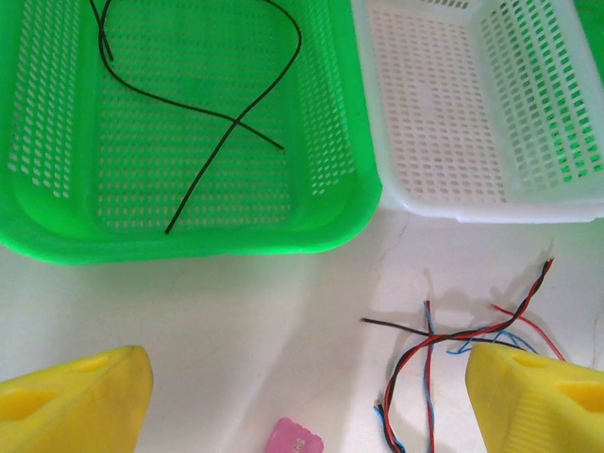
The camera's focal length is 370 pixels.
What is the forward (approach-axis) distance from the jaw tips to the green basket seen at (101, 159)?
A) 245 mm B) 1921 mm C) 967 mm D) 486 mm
A) 245 mm
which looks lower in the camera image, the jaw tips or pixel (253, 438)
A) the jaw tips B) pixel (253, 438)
B) pixel (253, 438)
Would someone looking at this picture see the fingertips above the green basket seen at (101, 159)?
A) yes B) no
B) no
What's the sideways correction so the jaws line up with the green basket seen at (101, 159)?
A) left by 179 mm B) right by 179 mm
A) left by 179 mm
